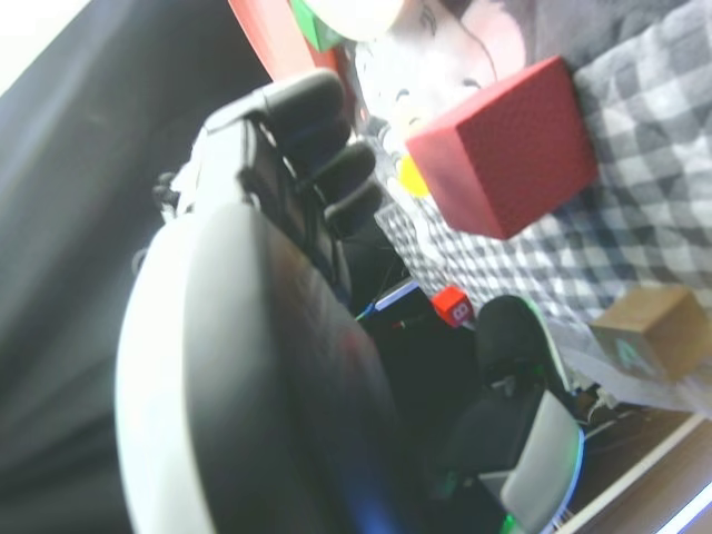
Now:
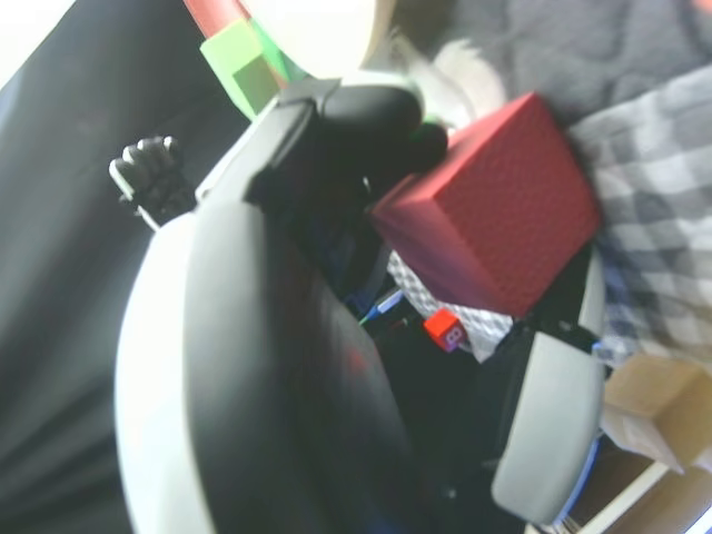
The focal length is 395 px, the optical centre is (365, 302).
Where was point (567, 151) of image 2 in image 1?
[578, 93]
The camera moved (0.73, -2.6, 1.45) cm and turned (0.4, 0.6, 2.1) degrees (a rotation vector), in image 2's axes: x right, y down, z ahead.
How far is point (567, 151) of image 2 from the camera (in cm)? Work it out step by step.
Same point in image 1: (578, 93)
Lens distortion: too large to triangulate
Depth ≈ 10.4 cm
